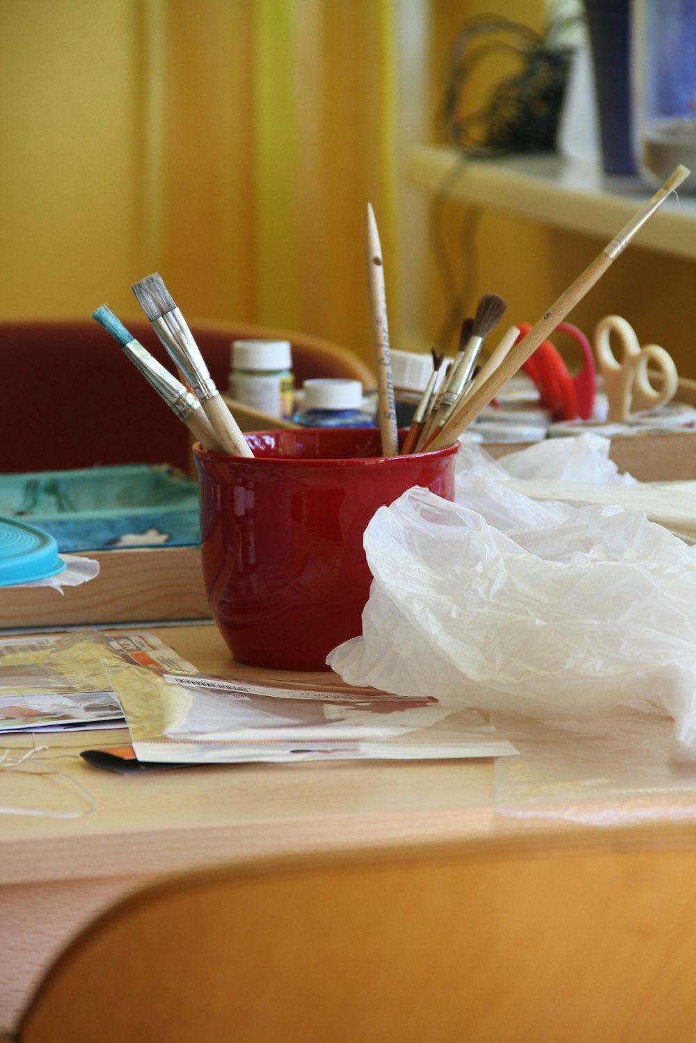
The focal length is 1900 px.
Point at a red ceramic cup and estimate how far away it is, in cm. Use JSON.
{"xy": [298, 536], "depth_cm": 89.2}
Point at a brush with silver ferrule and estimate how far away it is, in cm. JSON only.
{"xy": [189, 360], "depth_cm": 89.0}
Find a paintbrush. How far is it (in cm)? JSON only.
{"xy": [380, 337], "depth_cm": 96.7}
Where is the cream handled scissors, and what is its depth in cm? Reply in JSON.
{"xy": [631, 370], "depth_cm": 125.6}
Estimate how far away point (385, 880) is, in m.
0.60
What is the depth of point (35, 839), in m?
0.73
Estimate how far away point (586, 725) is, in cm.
83.3
